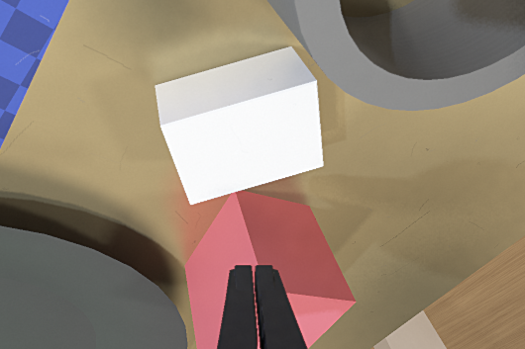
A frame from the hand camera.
Q1. Which is closer to the gripper's fingertips, the block at x=265, y=242 or the roll of tape at x=464, y=18?
A1. the block

Q2. i need the depth for the block at x=242, y=124
A2. 14.7 centimeters

Q3. How far are the fingers' ends from the surface at x=123, y=149?
A3. 7.6 centimeters

Q4. What left-right and up-down translation of the end effector aligns it with the block at x=242, y=124, leaving depth alone?
A4. left 0.3 centimeters, up 3.9 centimeters

Q5. Check the distance from my fingertips to the surface at x=20, y=209.
A5. 11.1 centimeters

